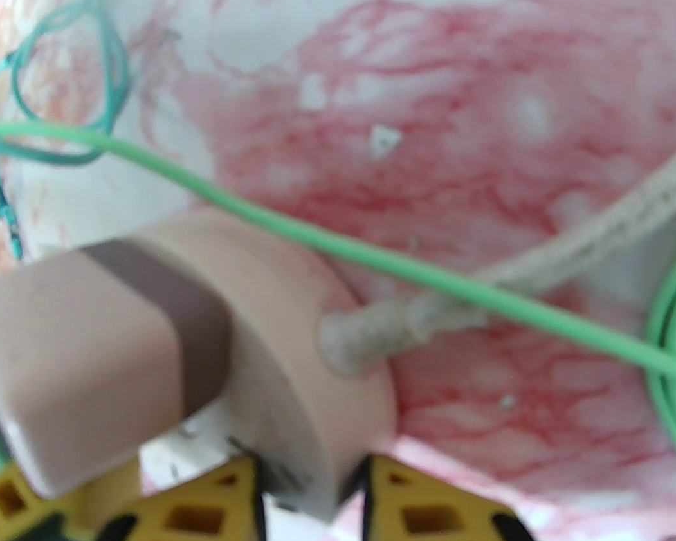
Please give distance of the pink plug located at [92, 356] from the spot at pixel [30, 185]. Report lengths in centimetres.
22.0 centimetres

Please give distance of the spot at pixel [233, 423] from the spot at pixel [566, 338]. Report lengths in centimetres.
7.2 centimetres

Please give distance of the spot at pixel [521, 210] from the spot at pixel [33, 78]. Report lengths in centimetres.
24.1 centimetres

